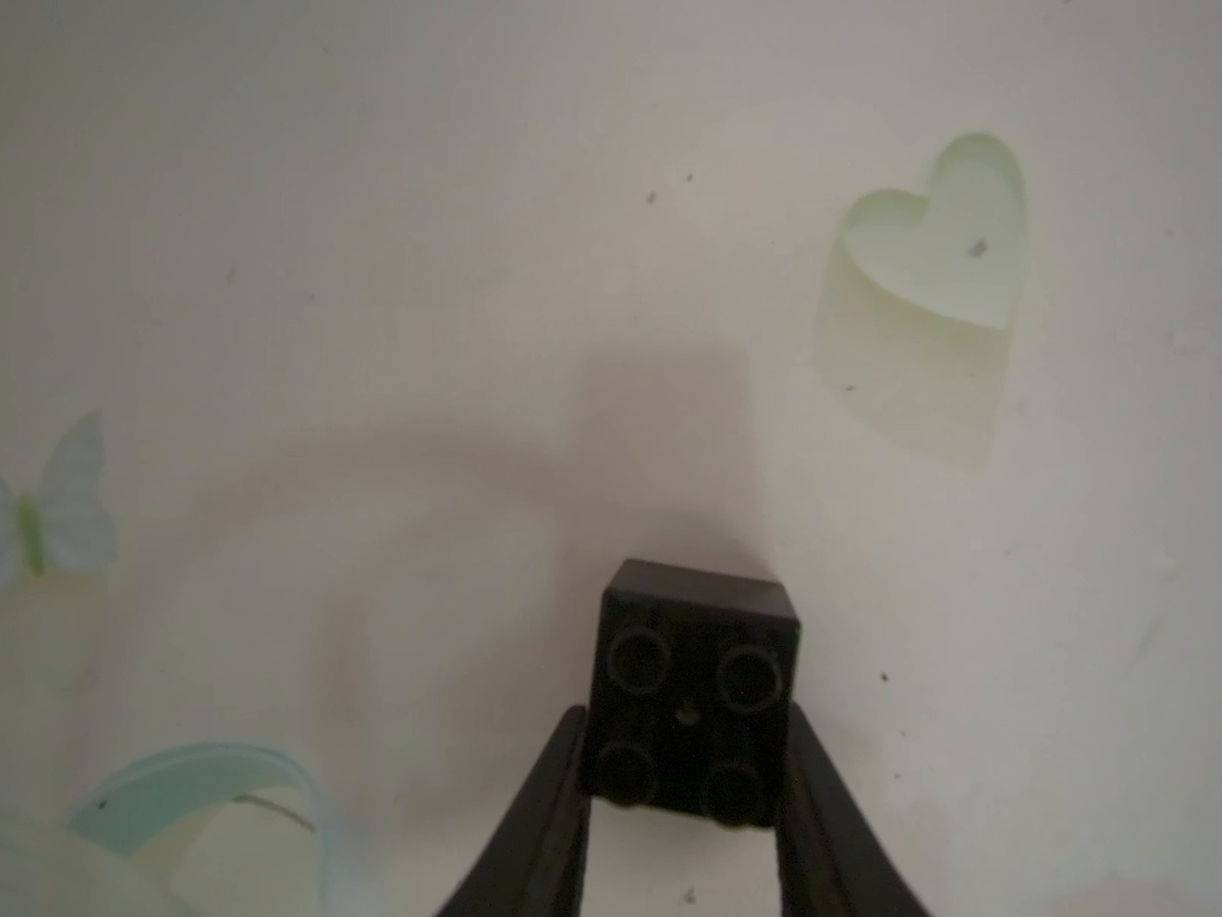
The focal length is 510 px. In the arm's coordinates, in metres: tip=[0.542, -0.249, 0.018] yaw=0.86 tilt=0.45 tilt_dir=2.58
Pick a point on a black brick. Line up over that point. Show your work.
Black brick: pixel (694, 636)
Spot straight below the gripper: (686, 734)
Error right in the picture ~ 0.002 m
Error up in the picture ~ 0.021 m
Picture right, in the arm's axes = (cos(yaw), sin(yaw)) = (cos(0.86), sin(0.86)) = (0.652, 0.758)
Picture up, in the arm's axes = (-sin(yaw), cos(yaw)) = (-0.758, 0.652)
Move = error right * picture right + error up * picture up = 0.002 * (0.652, 0.758) + 0.021 * (-0.758, 0.652) = (-0.015, 0.015) m
Target = tip + move = (0.542, -0.249) + (-0.015, 0.015) = (0.527, -0.234) m
Length of the move = sqrt((-0.015)**2 + 0.015**2) = 0.021 m
Lined up already (within 0.02 m)? 0.021 >= 0.02, so no
